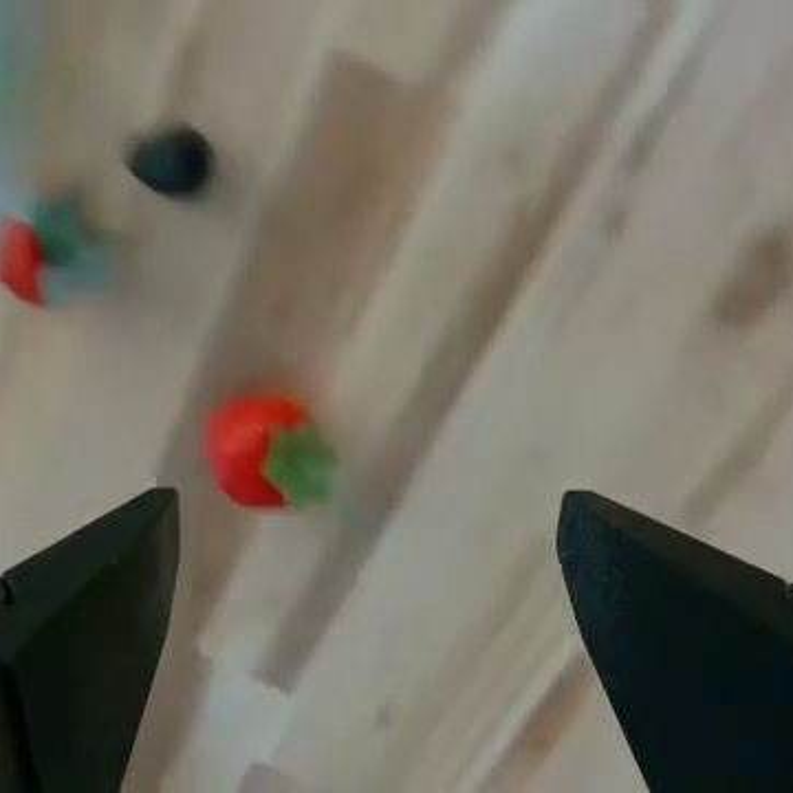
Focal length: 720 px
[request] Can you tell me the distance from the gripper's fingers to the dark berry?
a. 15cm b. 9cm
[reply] a.
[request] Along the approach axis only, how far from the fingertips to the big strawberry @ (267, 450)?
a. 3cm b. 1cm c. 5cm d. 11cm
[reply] d.
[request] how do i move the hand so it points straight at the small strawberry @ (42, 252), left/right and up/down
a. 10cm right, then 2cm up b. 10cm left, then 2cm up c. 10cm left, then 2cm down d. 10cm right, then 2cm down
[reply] b.
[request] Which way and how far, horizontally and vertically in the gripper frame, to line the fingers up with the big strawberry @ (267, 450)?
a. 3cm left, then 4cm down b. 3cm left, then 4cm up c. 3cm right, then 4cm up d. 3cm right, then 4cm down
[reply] a.
